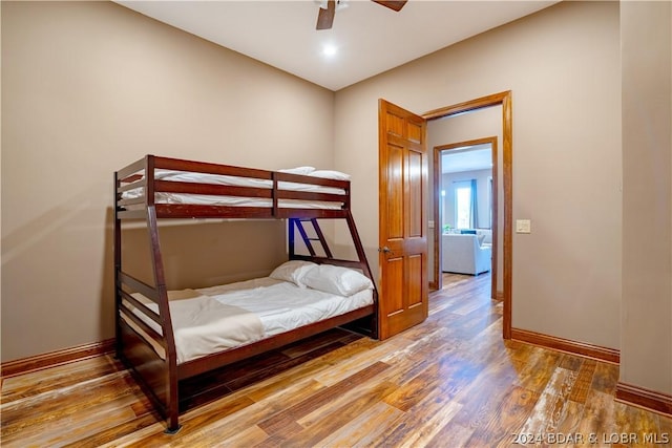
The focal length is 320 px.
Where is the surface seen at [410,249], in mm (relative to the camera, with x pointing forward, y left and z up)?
(3322, -772, -263)

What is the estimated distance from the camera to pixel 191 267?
10.4ft

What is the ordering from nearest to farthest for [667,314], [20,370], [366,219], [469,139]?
[667,314] < [20,370] < [366,219] < [469,139]

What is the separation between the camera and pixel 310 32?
3.10 metres

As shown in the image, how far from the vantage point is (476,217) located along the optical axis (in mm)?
10672

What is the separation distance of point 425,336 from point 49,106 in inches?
146

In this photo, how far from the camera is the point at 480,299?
4445 mm

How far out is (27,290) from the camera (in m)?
2.35

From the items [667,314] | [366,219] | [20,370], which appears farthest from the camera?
[366,219]

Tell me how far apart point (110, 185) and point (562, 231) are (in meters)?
3.85

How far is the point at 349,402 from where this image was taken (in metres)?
2.00

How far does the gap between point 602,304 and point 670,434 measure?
3.47 ft

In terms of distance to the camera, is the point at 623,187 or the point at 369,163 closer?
the point at 623,187

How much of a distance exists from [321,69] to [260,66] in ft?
2.37

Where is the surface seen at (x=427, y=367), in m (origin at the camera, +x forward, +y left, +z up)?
(2.46, -0.71, -1.11)

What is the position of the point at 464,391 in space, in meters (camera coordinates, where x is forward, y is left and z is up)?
(2.12, -0.85, -1.12)

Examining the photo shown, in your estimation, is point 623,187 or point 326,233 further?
point 326,233

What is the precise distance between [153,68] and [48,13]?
73 centimetres

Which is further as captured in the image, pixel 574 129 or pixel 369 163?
pixel 369 163

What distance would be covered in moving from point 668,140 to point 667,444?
164 centimetres

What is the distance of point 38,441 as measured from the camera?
166 cm

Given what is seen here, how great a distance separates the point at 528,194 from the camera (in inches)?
114

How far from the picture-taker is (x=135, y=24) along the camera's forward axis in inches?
110
